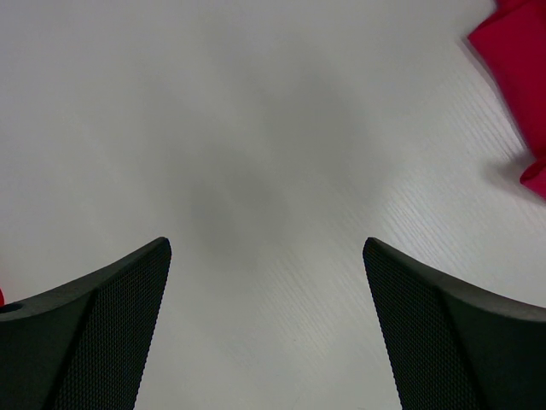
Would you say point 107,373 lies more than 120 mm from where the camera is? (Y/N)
N
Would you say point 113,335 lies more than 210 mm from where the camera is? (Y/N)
N
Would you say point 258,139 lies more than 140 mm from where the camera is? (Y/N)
Y
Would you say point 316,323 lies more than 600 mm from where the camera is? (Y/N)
N
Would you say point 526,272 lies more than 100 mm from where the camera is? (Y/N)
Y
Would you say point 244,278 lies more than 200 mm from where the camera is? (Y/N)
Y
